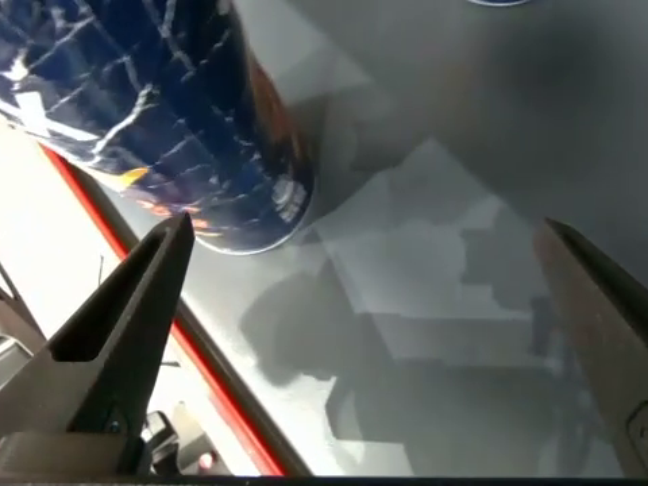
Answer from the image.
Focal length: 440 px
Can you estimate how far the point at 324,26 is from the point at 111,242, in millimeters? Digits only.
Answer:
163
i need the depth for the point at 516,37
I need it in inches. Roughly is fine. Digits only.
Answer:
9
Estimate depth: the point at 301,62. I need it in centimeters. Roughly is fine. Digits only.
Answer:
24
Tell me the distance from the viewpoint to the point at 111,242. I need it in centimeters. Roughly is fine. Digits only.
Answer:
23
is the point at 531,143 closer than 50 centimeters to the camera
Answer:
Yes
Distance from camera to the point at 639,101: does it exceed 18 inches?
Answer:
No
